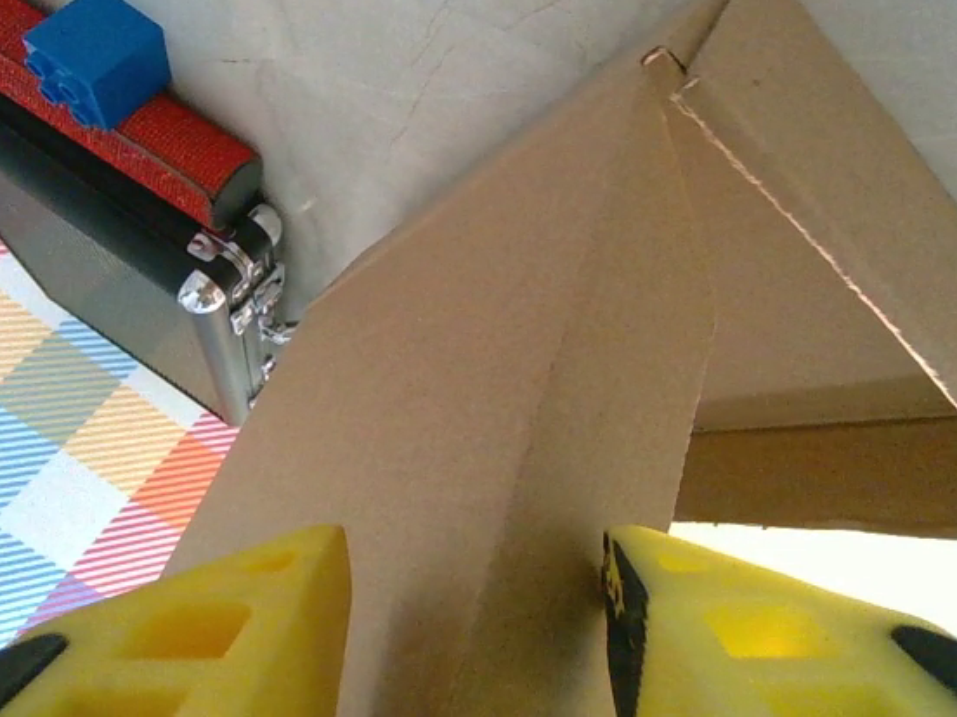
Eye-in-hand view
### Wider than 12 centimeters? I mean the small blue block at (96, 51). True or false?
false

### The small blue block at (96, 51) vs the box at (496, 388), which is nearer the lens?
the box

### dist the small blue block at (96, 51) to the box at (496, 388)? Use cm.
23.5 centimeters

